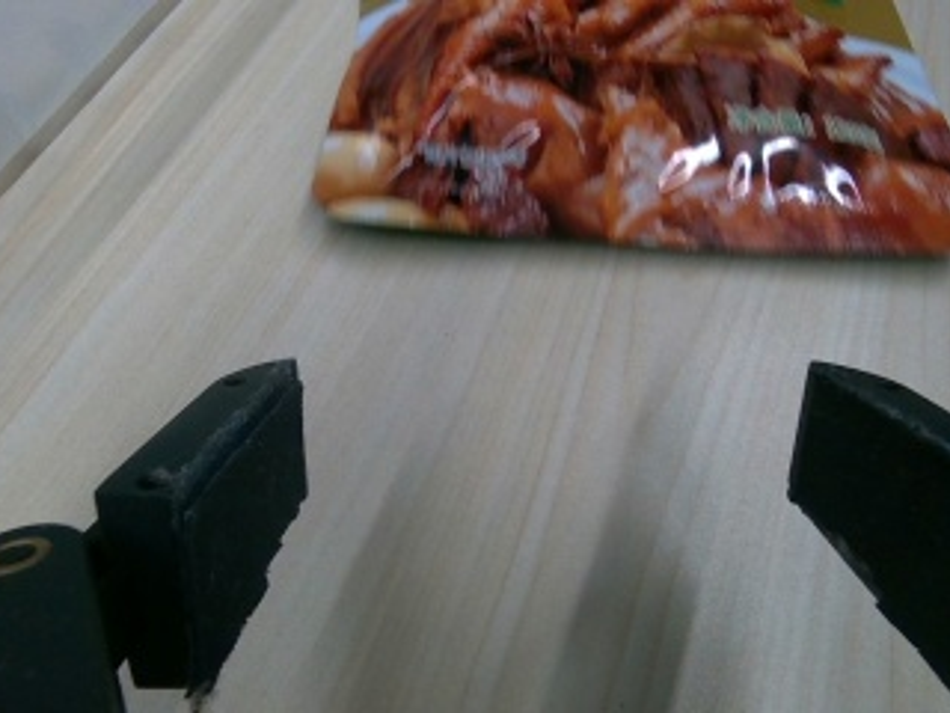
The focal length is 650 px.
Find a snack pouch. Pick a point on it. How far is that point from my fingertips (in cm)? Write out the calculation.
Where the fingertips would meet: at (551, 393), depth ~ 11.2 cm
Snack pouch: at (666, 135), depth ~ 15.9 cm
Forward = object depth - fingertip depth = 15.9 - 11.2 = 4.7 cm
Right of the fingertips ~ 3.3 cm
Down from the fingertips ~ -6.1 cm
Straight-line distance = sqrt(forward**2 + right**2 + down**2) = sqrt(4.7**2 + 3.3**2 + (-6.1)**2) = 8.4 cm
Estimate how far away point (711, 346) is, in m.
0.145
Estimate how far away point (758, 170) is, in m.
0.157
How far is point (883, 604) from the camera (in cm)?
7.8
